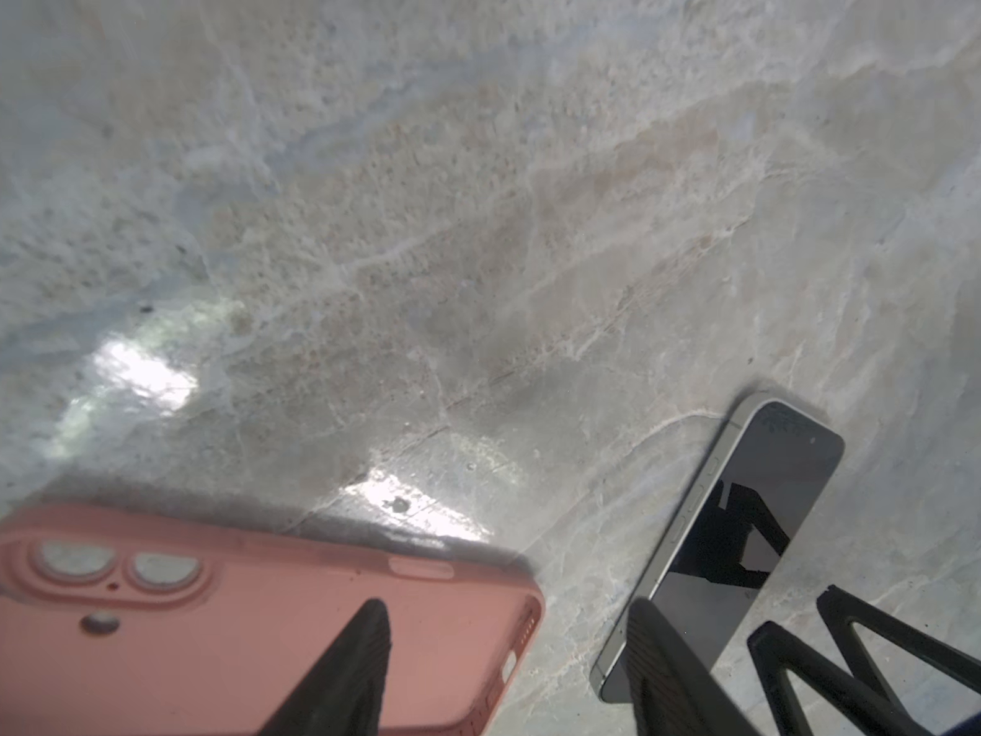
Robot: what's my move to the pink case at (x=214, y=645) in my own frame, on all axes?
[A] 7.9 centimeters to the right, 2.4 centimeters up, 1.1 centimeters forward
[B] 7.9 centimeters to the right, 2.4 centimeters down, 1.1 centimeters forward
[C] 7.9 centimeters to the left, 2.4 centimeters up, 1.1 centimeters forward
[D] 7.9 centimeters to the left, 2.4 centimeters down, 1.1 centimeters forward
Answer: [D] 7.9 centimeters to the left, 2.4 centimeters down, 1.1 centimeters forward
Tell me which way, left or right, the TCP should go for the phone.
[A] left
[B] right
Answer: [B] right
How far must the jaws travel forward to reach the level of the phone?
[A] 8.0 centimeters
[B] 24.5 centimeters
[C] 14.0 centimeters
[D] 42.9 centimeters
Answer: [A] 8.0 centimeters
